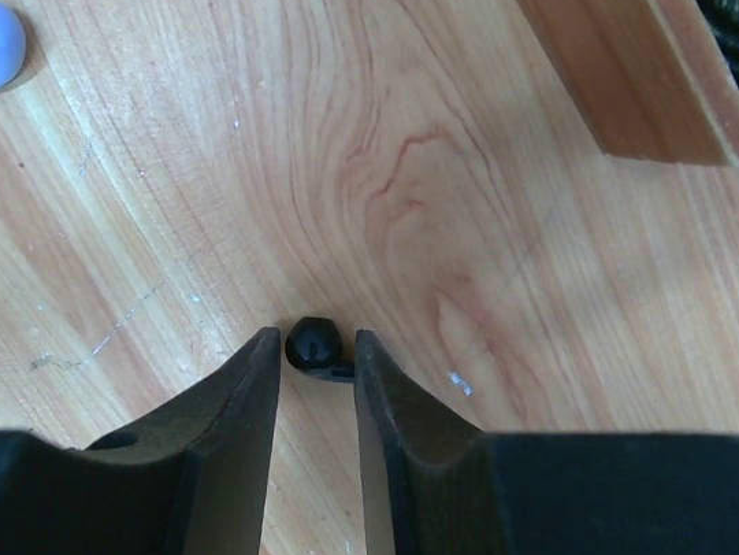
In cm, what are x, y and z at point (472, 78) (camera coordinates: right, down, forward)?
(2.6, -5.1, 13.7)

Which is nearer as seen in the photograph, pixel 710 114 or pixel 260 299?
pixel 710 114

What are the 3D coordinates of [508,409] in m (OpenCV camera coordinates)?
(0.041, 0.039, 0.162)

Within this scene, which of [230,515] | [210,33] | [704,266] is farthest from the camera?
[704,266]

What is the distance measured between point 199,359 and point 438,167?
8.7cm

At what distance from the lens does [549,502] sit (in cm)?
3.3

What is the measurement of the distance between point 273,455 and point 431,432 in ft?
0.31

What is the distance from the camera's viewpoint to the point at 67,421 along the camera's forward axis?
15.5 centimetres

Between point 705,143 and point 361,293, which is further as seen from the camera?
point 361,293

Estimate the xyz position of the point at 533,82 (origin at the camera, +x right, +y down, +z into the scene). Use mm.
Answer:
(42, -50, 138)

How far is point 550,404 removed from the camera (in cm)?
16.2

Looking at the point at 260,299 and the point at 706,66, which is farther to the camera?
the point at 260,299

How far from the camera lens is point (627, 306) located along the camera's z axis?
15.5 centimetres

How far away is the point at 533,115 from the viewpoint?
14.0cm

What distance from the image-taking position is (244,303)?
0.15 m

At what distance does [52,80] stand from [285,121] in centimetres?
6.0

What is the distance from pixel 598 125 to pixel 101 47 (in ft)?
0.41

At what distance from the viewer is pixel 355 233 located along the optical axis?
5.73 inches

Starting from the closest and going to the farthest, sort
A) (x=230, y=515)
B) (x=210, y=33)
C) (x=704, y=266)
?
(x=230, y=515) < (x=210, y=33) < (x=704, y=266)

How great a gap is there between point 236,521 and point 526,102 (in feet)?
0.39

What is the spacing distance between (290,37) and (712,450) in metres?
0.13

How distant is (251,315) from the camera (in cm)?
15.0

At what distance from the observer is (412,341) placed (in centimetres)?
15.4
